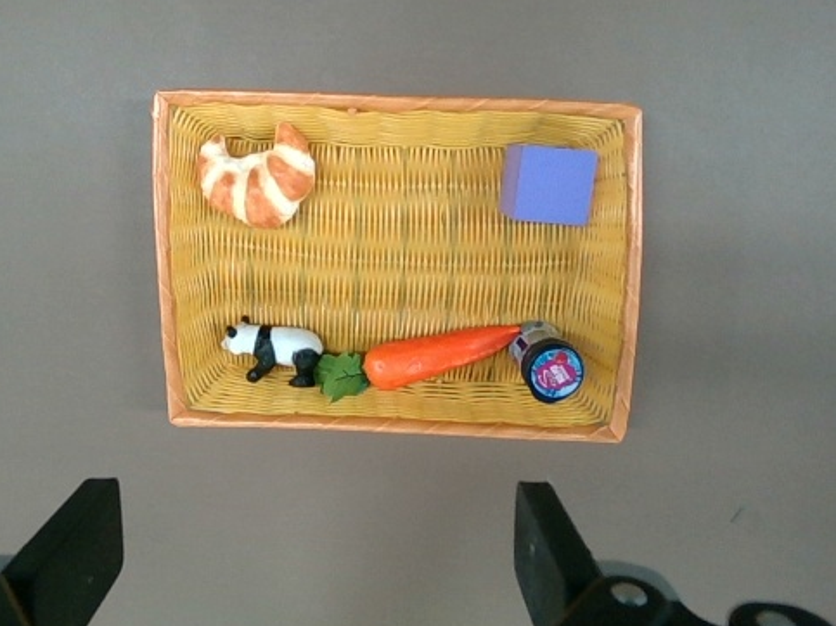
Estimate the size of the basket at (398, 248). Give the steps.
True size ≈ 39.9 cm
Edge pixels: (158, 260), (639, 271)
Apparent size = √((639 - 158)² + (271 - 260)²) = 481 px
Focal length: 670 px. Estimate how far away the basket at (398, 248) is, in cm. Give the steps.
Depth = focal length × true size / apparent size = 670 × 39.9 / 481 = 55.6 cm
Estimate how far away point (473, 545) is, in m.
0.657
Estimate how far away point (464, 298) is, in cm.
61.7
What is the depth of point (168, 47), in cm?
59.7
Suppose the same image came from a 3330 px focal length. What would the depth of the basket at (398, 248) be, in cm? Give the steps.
Depth = focal length × true size / apparent size = 3330 × 39.9 / 481 = 276.2 cm
